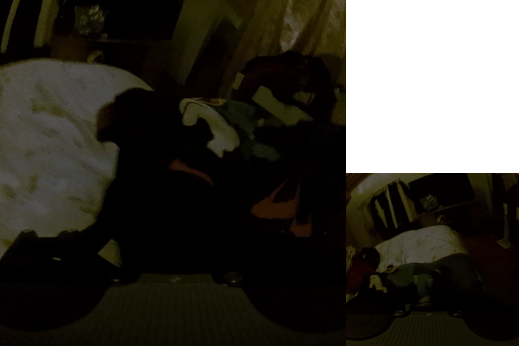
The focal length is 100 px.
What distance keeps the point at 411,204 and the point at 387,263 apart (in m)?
1.30

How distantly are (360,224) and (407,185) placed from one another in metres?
1.29

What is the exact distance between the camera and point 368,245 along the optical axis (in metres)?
1.88

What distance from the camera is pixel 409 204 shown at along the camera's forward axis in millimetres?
1536

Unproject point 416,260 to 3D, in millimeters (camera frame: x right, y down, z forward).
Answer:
(-87, 5, 556)

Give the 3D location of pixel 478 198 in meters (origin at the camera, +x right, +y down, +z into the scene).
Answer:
(0.809, -1.033, 1.359)

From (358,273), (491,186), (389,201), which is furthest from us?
(389,201)

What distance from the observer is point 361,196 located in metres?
1.38

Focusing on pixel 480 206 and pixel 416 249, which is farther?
pixel 480 206

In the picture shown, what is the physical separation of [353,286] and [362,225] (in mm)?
1692

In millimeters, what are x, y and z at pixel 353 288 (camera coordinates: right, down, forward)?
(-576, 218, 544)

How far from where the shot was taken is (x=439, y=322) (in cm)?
5.2

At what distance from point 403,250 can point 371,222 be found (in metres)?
1.47

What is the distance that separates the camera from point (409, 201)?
60.17 inches

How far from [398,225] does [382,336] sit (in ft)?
6.19

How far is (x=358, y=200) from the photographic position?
4.607 ft

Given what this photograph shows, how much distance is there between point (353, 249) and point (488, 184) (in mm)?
1968

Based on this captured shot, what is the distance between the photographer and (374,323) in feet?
0.14

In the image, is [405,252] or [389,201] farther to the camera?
[389,201]

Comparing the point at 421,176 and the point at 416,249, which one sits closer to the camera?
the point at 416,249

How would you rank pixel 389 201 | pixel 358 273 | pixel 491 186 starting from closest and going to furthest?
pixel 358 273
pixel 491 186
pixel 389 201

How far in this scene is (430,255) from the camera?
533mm

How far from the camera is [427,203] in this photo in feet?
4.88
